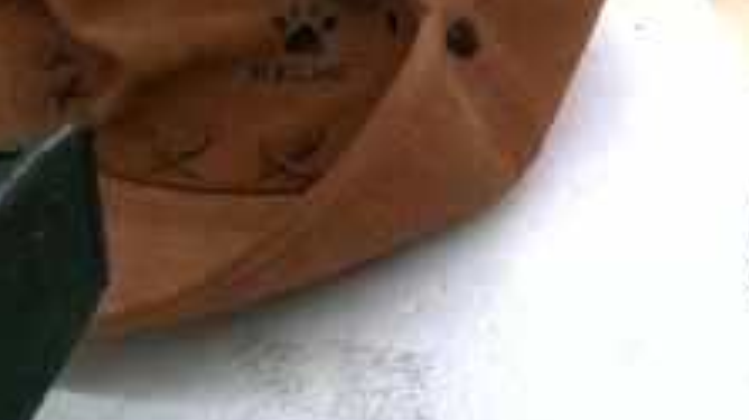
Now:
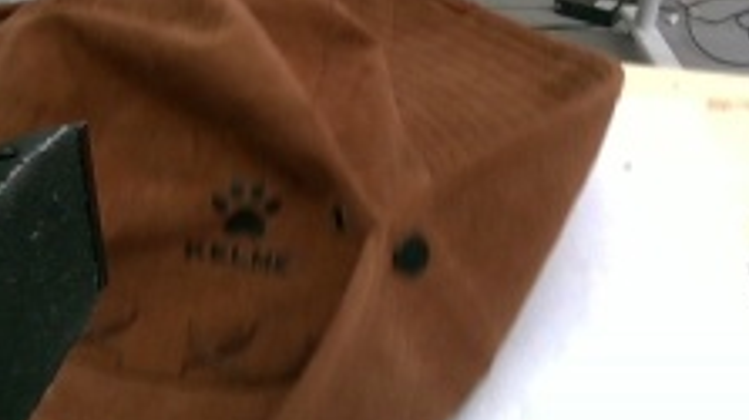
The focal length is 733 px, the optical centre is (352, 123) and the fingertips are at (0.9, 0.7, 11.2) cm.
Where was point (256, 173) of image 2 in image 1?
out of view
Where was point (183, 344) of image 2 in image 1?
[255, 158]
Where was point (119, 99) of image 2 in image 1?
out of view
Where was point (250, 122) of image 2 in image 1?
out of view
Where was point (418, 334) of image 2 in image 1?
[476, 104]
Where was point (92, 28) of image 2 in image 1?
out of view
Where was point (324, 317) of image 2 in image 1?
[384, 89]
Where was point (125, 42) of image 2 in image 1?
out of view
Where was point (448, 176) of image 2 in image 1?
out of view
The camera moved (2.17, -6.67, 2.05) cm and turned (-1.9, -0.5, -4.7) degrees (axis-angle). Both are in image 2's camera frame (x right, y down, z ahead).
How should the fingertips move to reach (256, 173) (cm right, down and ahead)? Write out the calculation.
Match in image 1: out of view, so can't triangulate
Depth by eye ≈ 22.0 cm
Right of the camera = (x - centre x) · depth / focal length = (256 - 352) · 22.0 / 733 = -2.9 cm
Down from the camera = (y - centre y) · depth / focal length = (173 - 123) · 22.0 / 733 = 1.5 cm
Offset = (right, down, depth) - fingertips = (-2.9, 1.5, 22.0) - (0.9, 0.7, 11.2) = (-3.8, 0.8, 10.8) cm
Between the fingers? no
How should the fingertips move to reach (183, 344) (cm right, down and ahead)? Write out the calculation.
Match in image 1: (255, 158)
Lens distortion: small
Corrected for the turn = (255, 158) rotated by (1.9, 0.5, 4.7) degrees = (260, 126)
Disparity in y = 126 - 344 = -218 px
Pixels from centre = 126 - 123 = 3 px
Depth = (focal length · move down - pixels from centre · move ahead) / disparity = (733 · (-6.67) - 3 · 2.05) / (-218) = (-4889.11 - 6.15) / (-218) = -4895.26 / (-218) = 22.5 cm
Right of the camera = (x - centre x) · depth / focal length = (183 - 352) · 22.5 / 733 = -5.2 cm
Down from the camera = (y - centre y) · depth / focal length = (344 - 123) · 22.5 / 733 = 6.8 cm
Offset = (right, down, depth) - fingertips = (-5.2, 6.8, 22.5) - (0.9, 0.7, 11.2) = (-6.1, 6.1, 11.3) cm
Between the fingers? no
